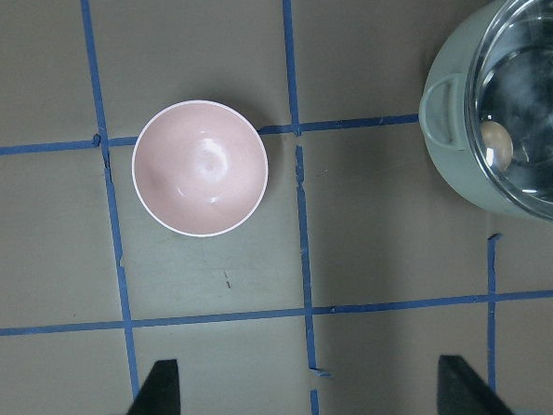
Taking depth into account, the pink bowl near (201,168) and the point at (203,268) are 12.8 centimeters apart.
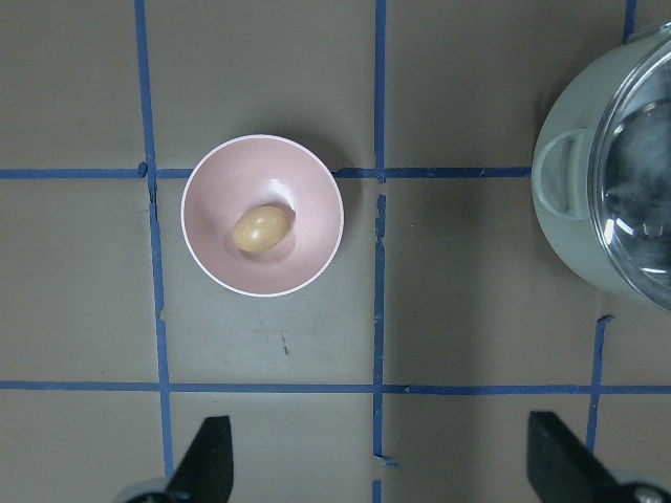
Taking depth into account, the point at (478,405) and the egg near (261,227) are 30.7 centimeters apart.
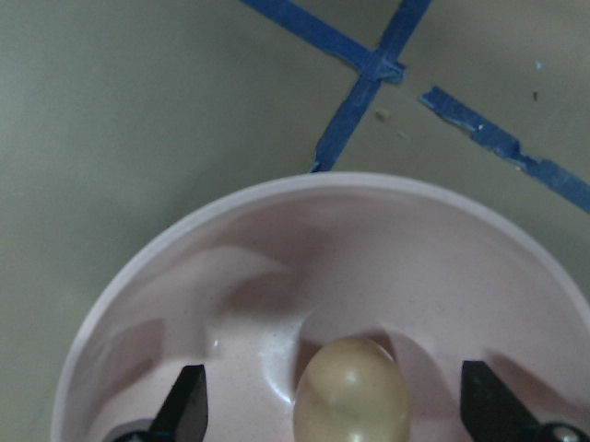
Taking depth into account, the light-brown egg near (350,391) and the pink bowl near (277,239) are 5.8 centimeters apart.
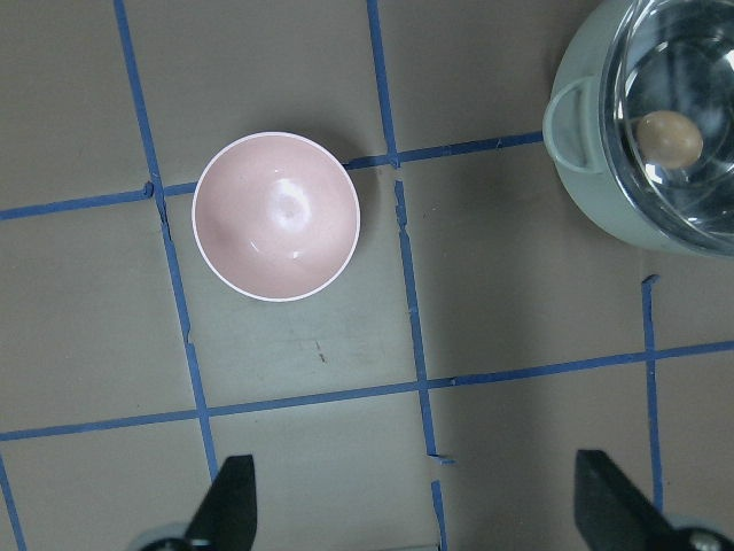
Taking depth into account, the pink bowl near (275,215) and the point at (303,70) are 14.1 centimeters apart.
